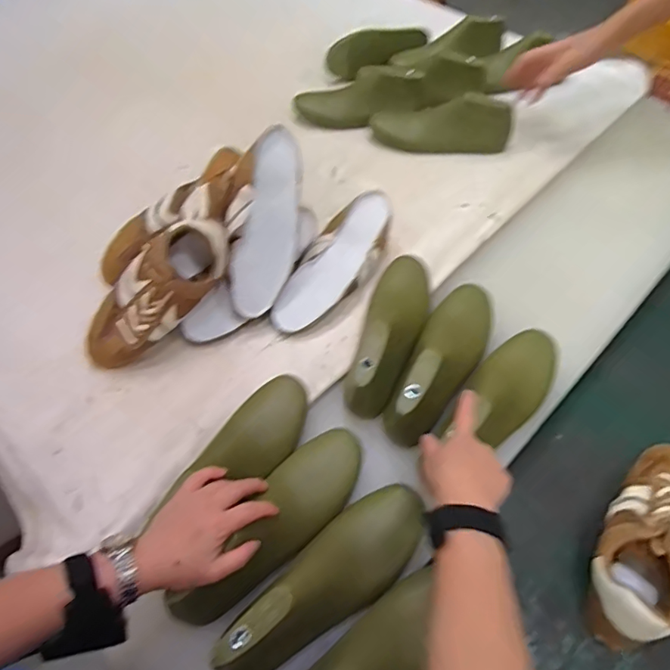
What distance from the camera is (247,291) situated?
70.8 centimetres

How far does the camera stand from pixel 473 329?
0.707 metres

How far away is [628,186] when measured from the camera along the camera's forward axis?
910mm

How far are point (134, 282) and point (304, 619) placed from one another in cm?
46.0

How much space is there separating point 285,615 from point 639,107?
1127mm

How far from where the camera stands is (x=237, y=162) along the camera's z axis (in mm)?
727

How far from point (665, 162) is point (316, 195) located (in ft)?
2.159

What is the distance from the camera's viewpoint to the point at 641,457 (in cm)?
65.1

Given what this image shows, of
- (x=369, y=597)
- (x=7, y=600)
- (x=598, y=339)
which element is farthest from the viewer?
(x=598, y=339)

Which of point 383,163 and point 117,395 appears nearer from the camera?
point 117,395

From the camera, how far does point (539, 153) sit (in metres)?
0.951

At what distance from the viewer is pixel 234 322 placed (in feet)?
2.394

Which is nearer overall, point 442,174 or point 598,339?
point 598,339

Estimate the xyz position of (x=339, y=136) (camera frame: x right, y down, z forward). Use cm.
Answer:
(1.0, -40.2, 101.4)

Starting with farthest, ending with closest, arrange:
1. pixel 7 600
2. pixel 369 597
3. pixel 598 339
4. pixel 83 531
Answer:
pixel 598 339, pixel 83 531, pixel 369 597, pixel 7 600

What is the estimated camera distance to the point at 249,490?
520 mm

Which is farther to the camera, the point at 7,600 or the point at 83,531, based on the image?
the point at 83,531

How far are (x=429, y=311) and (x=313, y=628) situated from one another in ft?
1.392

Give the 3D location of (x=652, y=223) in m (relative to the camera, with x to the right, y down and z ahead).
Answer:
(0.547, -0.192, 0.861)

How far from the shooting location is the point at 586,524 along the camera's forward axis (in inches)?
25.09

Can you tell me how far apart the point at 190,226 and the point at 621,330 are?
640mm

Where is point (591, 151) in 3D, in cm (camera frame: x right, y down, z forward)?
(49.2, -35.1, 95.8)

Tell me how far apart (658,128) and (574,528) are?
0.816 meters
